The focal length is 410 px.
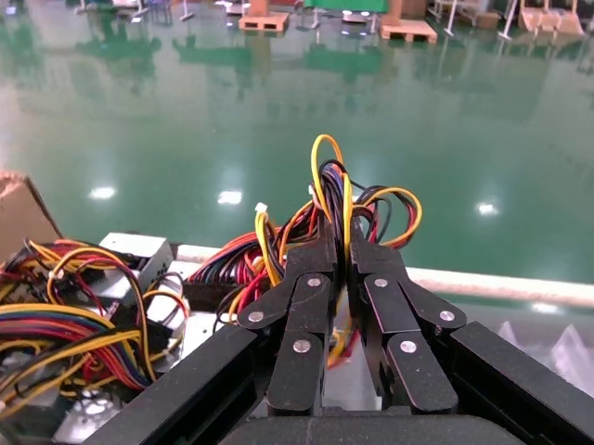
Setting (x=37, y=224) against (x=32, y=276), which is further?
(x=37, y=224)

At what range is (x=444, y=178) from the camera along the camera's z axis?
2.567 m

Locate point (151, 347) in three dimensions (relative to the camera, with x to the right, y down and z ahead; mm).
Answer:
(-103, 89, 291)

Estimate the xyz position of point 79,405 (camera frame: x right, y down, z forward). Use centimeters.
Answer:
(-14.4, 12.2, 27.1)

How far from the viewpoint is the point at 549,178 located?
8.568 feet

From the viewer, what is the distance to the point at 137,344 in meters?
0.260

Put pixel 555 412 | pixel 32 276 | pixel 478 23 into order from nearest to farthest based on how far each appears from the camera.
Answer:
pixel 555 412, pixel 32 276, pixel 478 23

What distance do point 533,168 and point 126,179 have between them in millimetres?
2648

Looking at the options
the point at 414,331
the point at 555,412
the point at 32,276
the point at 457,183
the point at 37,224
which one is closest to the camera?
the point at 555,412

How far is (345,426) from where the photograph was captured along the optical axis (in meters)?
0.063

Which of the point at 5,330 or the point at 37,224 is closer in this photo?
the point at 5,330

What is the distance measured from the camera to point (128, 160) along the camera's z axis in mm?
2560

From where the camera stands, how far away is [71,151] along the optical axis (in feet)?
8.504

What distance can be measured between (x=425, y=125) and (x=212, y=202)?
1883 mm

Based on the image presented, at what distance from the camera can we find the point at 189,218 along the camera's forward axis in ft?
7.007

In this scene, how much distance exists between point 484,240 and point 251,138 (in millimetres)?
1700

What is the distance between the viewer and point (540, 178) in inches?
102.59

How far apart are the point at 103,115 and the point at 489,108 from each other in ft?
10.477

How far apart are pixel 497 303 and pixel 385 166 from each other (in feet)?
7.454

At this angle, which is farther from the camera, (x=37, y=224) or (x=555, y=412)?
(x=37, y=224)

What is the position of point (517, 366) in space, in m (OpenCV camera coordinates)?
(0.046, 0.030, 0.082)

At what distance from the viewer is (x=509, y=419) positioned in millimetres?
82

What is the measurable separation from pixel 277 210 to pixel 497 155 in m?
1.724
